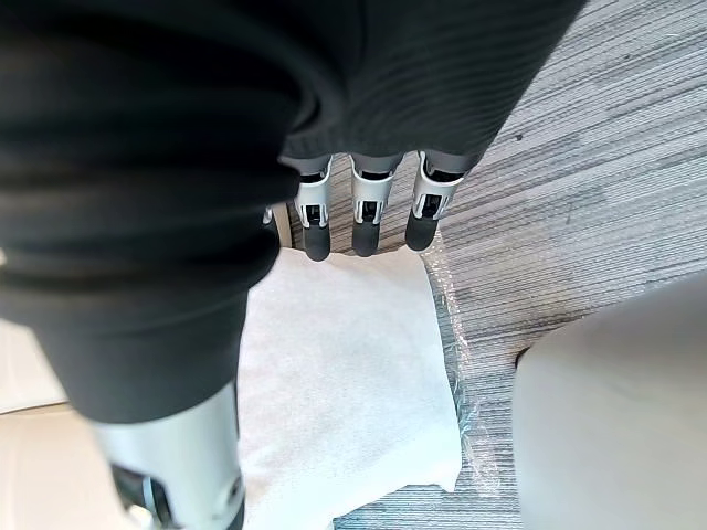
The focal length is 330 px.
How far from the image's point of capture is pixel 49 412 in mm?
444

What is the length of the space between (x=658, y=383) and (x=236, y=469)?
18.3 centimetres

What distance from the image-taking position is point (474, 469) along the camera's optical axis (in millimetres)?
545

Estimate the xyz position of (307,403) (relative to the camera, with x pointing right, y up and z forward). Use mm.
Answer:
(-41, -136, 364)

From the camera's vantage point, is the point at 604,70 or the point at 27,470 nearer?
the point at 27,470

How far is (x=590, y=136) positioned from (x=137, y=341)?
668 millimetres

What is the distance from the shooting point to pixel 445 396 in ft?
1.696

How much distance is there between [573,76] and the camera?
54.0 cm

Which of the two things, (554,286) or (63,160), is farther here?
(554,286)

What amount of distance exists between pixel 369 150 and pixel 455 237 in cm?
54.8

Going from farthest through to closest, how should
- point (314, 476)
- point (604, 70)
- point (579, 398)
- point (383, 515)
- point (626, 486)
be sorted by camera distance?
point (383, 515) → point (604, 70) → point (314, 476) → point (579, 398) → point (626, 486)

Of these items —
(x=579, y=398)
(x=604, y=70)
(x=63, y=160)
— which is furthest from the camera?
(x=604, y=70)

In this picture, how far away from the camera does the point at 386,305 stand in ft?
1.515

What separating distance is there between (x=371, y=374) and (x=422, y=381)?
0.106 m

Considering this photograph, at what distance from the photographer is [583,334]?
8.54 inches

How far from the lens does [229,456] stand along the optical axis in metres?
0.069

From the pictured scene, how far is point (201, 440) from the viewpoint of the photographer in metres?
0.061

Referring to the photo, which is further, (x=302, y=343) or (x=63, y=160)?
(x=302, y=343)

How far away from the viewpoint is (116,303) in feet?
0.150

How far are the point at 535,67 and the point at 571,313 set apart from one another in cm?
54.4

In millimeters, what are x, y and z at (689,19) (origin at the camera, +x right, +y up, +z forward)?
(511, 386, 471)

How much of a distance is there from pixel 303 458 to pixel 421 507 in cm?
34.8

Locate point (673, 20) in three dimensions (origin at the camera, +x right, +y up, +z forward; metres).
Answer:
(0.493, 0.389, 0.482)
